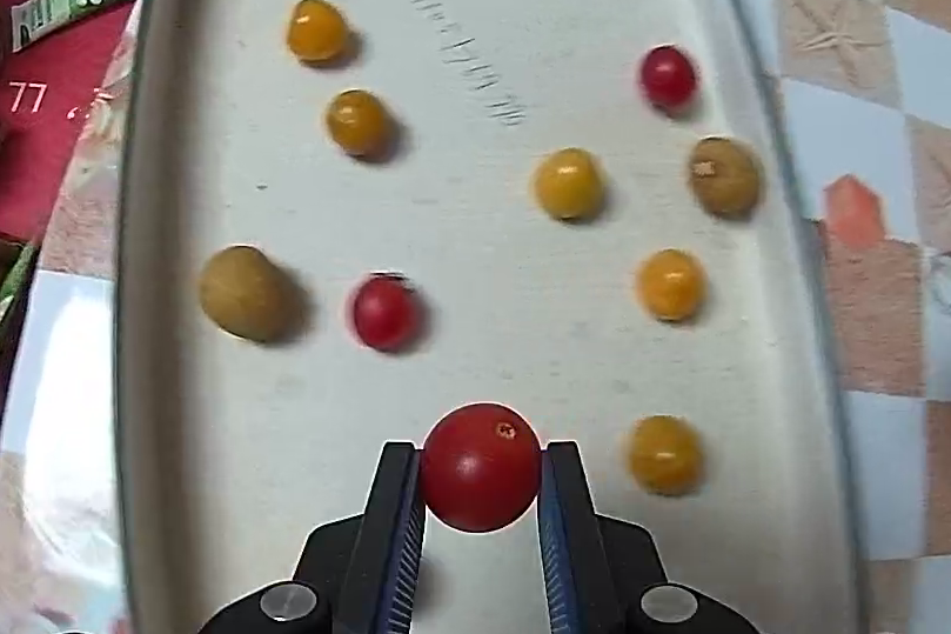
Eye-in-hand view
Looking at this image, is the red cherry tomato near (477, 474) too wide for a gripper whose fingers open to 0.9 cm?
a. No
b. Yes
b
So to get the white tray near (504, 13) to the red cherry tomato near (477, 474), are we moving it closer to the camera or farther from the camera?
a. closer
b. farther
a
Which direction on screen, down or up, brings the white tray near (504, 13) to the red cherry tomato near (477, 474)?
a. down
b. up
a
